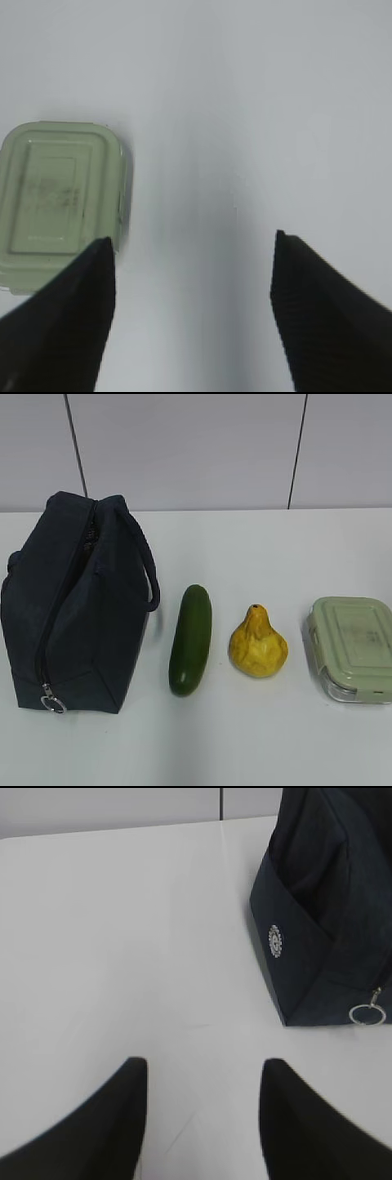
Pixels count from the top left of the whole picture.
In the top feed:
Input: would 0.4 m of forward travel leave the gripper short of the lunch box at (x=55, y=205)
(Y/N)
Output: N.
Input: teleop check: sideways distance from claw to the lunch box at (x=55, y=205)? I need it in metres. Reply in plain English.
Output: Relative to the jaws, the side-to-side position of the lunch box at (x=55, y=205) is 0.108 m to the left.
